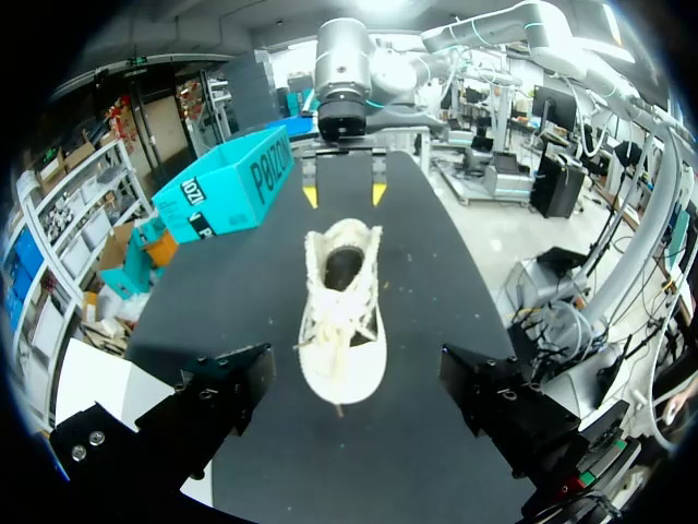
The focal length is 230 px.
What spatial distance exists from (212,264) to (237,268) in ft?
0.250

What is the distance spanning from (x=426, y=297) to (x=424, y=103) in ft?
13.291

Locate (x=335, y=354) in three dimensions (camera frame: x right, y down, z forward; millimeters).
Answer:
(-19, 80, 205)

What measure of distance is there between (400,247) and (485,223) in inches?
60.92

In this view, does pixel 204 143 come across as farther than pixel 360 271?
Yes

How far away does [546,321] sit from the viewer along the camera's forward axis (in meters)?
0.722

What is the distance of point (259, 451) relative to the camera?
0.179m

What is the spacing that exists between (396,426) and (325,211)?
0.424 m

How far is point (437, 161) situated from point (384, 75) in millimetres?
2368

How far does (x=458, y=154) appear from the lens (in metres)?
2.619

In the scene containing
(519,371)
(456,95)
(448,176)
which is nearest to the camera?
(519,371)

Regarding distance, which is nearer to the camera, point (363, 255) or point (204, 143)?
point (363, 255)

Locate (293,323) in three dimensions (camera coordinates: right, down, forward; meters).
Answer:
(-0.084, 0.075, 0.301)

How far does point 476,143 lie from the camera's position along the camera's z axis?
1.899m

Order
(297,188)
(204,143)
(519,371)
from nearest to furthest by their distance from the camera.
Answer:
(519,371) → (297,188) → (204,143)

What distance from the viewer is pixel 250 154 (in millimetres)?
422

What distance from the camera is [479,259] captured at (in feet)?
4.336

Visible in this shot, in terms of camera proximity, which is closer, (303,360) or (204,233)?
(303,360)

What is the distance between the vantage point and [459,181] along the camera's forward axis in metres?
1.912

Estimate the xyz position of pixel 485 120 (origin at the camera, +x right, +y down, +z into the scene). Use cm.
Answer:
(156.7, -177.9, 202.5)

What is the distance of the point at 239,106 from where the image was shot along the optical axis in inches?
50.23

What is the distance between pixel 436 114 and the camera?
303.5cm

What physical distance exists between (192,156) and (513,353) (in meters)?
4.301
